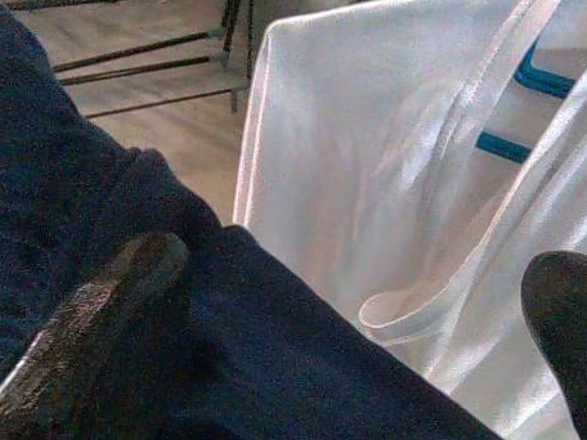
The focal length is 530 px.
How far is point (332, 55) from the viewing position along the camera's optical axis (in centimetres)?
31.8

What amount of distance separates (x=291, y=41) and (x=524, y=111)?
14.5 centimetres

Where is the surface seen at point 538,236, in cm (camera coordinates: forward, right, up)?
(25.5, 12.2, -0.8)

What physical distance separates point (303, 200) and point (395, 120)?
0.090 metres

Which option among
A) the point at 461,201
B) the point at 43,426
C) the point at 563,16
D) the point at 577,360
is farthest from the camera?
the point at 461,201

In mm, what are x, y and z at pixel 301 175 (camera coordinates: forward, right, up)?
(364, 6, 31)

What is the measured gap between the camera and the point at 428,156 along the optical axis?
1.001 feet

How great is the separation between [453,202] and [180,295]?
0.236 meters

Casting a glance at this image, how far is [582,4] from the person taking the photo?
0.711ft

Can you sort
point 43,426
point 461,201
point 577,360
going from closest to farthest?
point 43,426 < point 577,360 < point 461,201

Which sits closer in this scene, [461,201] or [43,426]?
[43,426]

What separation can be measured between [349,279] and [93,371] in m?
0.311

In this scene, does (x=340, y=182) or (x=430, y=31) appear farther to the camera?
(x=340, y=182)

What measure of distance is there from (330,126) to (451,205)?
0.096 meters

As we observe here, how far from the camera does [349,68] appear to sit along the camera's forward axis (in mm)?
318

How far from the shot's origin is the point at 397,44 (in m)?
0.291

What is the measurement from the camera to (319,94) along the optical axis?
337 mm

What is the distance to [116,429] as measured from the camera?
0.233 ft

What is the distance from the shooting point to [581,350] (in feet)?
0.266

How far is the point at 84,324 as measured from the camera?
0.069m

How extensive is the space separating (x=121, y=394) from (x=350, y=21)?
0.269m

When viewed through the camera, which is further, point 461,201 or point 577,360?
point 461,201

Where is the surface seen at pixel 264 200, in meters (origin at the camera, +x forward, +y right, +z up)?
(0.369, -0.019, 0.014)
